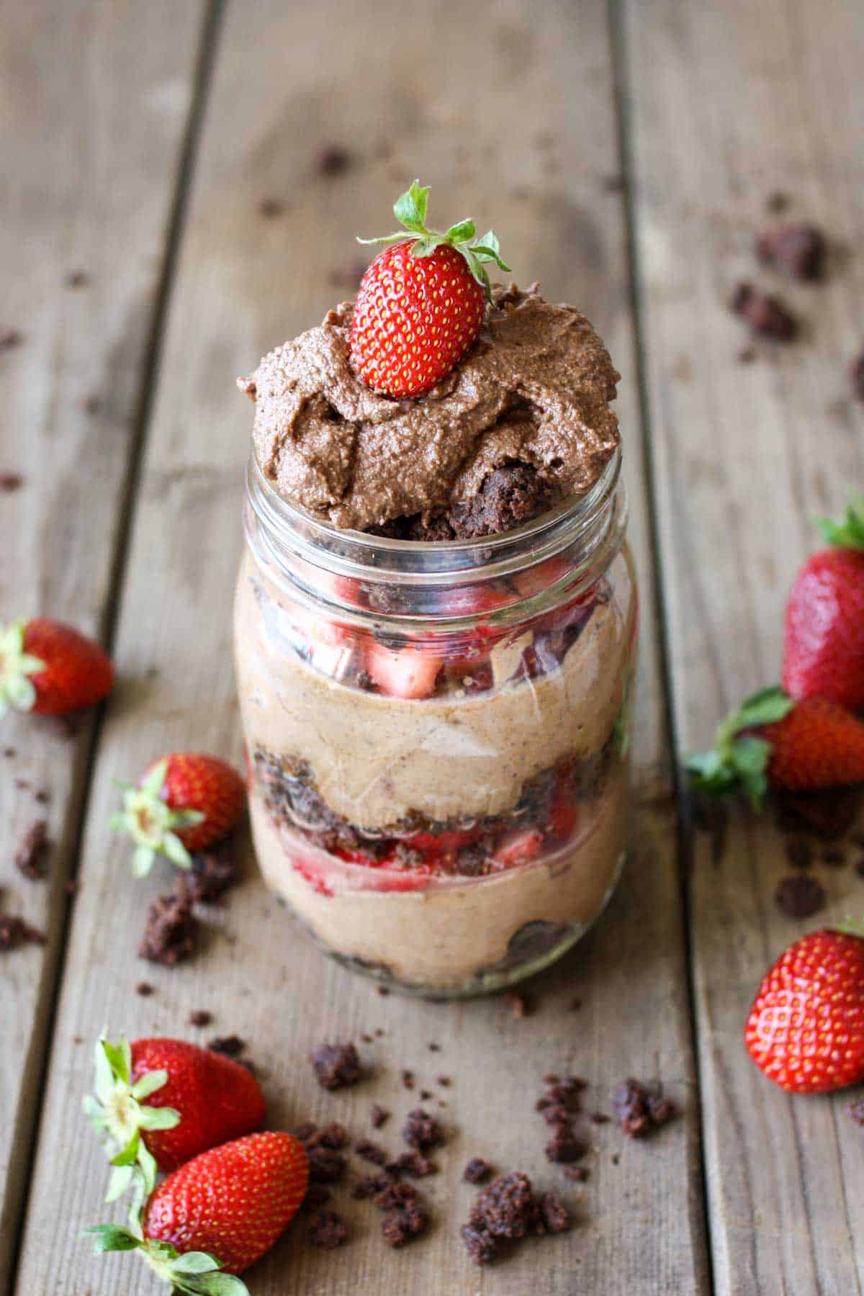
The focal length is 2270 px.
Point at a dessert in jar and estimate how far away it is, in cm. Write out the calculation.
Position in the image: (437, 626)
Edge pixels: (424, 192), (443, 989)
Apparent span = sqrt((443 - 424)**2 + (989 - 192)**2) = 797 px
Real span ~ 17.2 cm
Depth = focal length * real span / apparent span = 2270 * 17.2 / 797 = 49.0 cm
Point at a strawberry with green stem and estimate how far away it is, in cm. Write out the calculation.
Position in the image: (215, 1215)
Edge pixels: (96, 1253), (306, 1155)
Apparent span = sqrt((306 - 96)**2 + (1253 - 1155)**2) = 232 px
Real span ~ 5.1 cm
Depth = focal length * real span / apparent span = 2270 * 5.1 / 232 = 49.9 cm
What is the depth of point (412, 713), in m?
0.49
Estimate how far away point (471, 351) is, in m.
0.47
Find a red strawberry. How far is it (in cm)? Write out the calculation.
Position in the image: (419, 299)
Edge pixels: (385, 393), (460, 222)
Apparent span = sqrt((460 - 385)**2 + (393 - 222)**2) = 187 px
Real span ~ 3.8 cm
Depth = focal length * real span / apparent span = 2270 * 3.8 / 187 = 46.1 cm
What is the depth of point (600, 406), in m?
0.47
